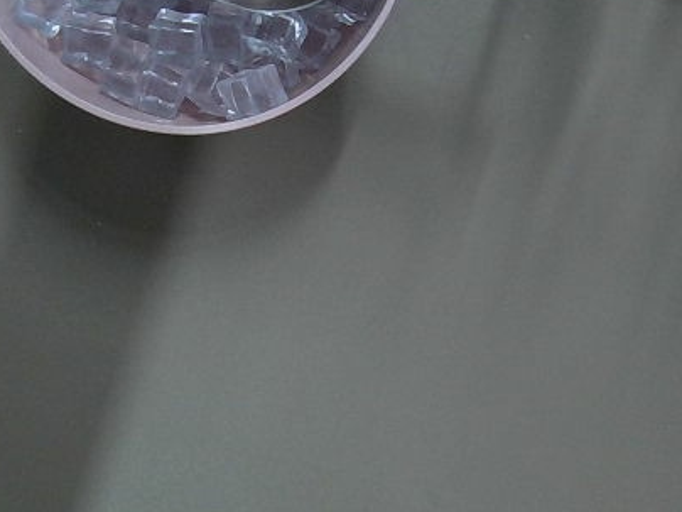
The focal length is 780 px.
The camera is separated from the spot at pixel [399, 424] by 44.4cm.
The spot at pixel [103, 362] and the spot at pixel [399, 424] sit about 17.0cm from each other.
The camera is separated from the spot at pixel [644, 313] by 46.0cm.
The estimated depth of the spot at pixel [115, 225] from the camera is 42.8cm.
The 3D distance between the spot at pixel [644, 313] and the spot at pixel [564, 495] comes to 11.3cm.
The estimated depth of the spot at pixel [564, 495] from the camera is 45.3cm.
